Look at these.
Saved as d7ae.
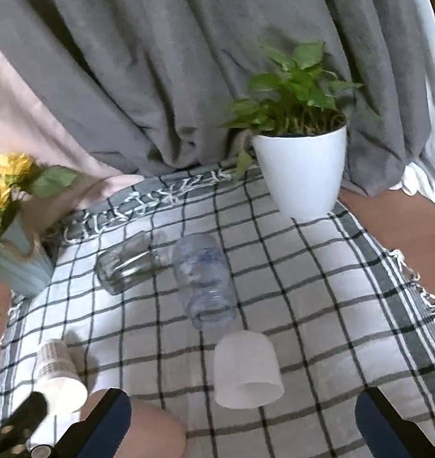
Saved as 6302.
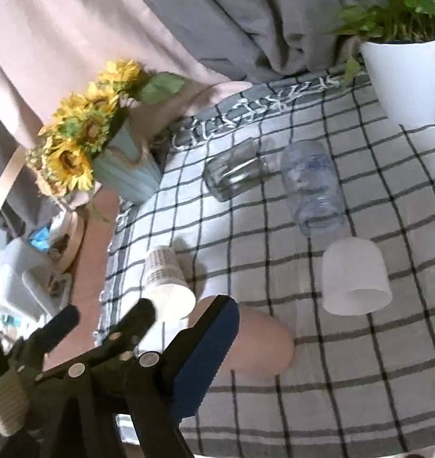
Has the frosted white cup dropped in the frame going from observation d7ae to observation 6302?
no
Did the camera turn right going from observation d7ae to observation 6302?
no
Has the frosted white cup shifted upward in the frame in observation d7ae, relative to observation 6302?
no
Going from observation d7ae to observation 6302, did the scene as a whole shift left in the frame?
no
